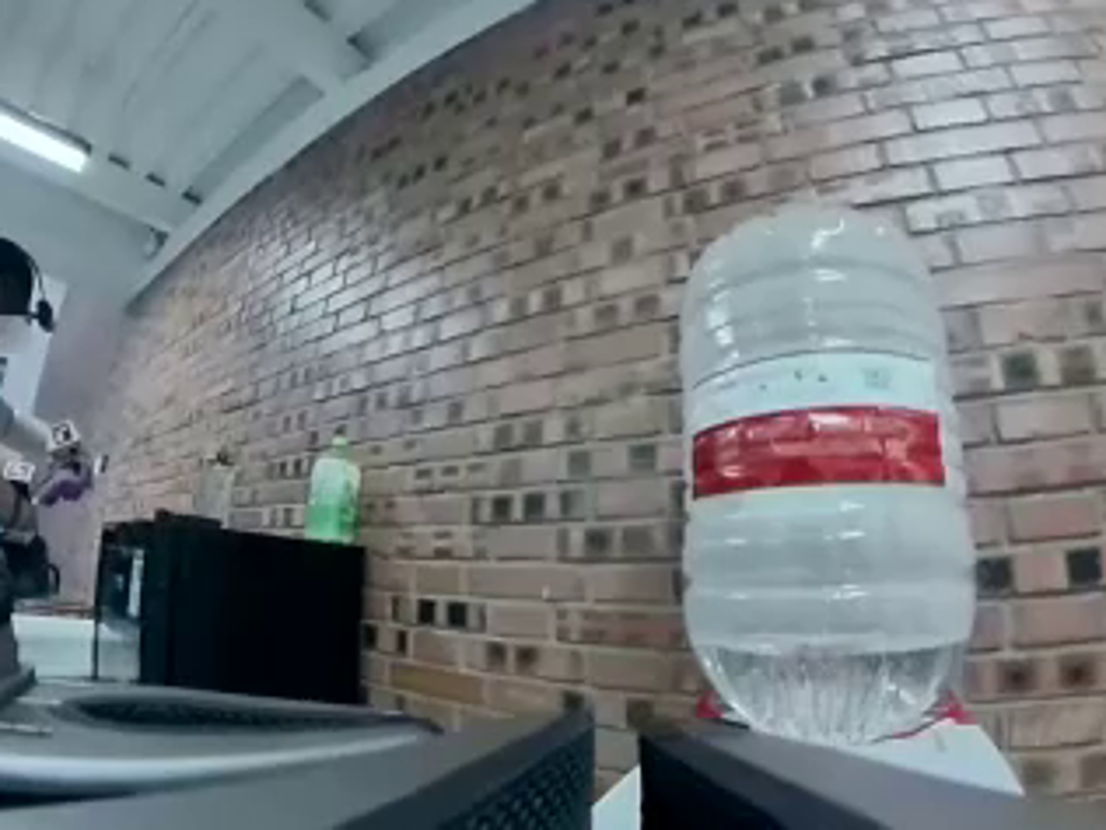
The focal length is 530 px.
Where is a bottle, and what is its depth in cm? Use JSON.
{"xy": [827, 551], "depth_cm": 34.1}
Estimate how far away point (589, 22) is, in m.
1.006
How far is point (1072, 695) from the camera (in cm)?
45.3
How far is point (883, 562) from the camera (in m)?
0.331
